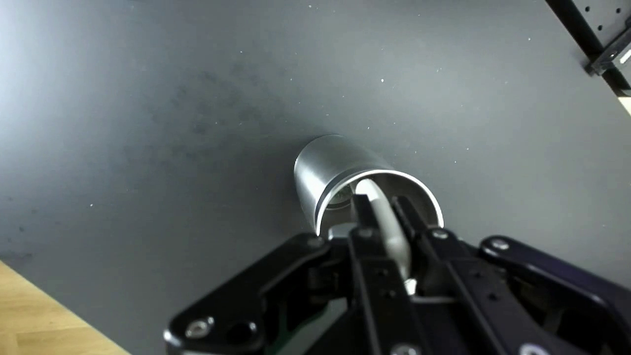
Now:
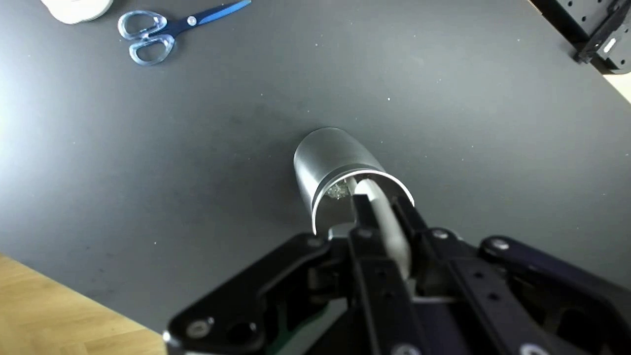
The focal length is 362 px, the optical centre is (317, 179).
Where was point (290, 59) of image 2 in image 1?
[279, 17]
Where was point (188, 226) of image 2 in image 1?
[134, 190]
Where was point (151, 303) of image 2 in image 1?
[74, 278]
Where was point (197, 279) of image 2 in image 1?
[135, 256]
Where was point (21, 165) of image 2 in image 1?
out of view
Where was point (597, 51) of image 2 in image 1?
[612, 61]
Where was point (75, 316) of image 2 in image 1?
[11, 302]
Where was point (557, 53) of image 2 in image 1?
[569, 60]
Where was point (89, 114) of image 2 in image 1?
[39, 40]
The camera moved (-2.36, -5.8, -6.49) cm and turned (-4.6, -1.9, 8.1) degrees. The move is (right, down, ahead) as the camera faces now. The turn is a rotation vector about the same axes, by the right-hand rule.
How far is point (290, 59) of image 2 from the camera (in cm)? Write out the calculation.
Same point in image 1: (279, 17)
Lens distortion: small
Corrected for the turn = (279, 17) rotated by (4.6, 1.9, -8.1) degrees = (264, -12)
Disparity in y = -12 - 59 = -71 px
Pixels from centre = -12 - 179 = -191 px
Depth = (focal length * move down - pixels from centre * move ahead) / disparity = (362 * (-5.8) - (-191) * (-6.49)) / (-71) = (-2099.6 - 1239.59) / (-71) = -3339.19 / (-71) = 47.0 cm
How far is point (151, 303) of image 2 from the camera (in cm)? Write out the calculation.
Same point in image 1: (74, 278)
Lens distortion: small
Corrected for the turn = (74, 278) rotated by (4.6, 1.9, -8.1) degrees = (110, 277)
Disparity in x = 110 - 151 = -41 px
Pixels from centre = 110 - 317 = -207 px
Depth = (focal length * move right - pixels from centre * move ahead) / disparity = (362 * (-2.36) - (-207) * (-6.49)) / (-41) = (-854.32 - 1343.43) / (-41) = -2197.75 / (-41) = 53.6 cm
